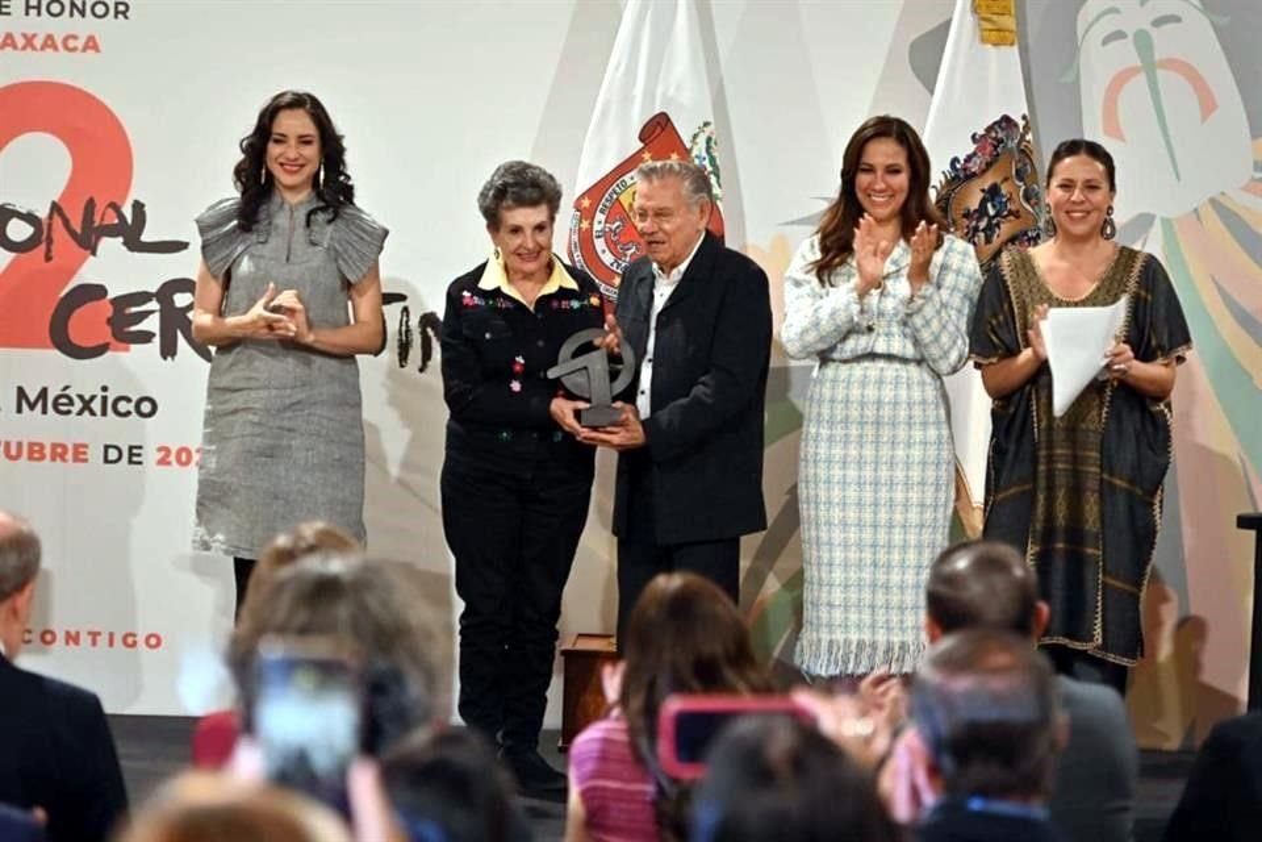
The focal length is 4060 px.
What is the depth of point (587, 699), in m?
10.500
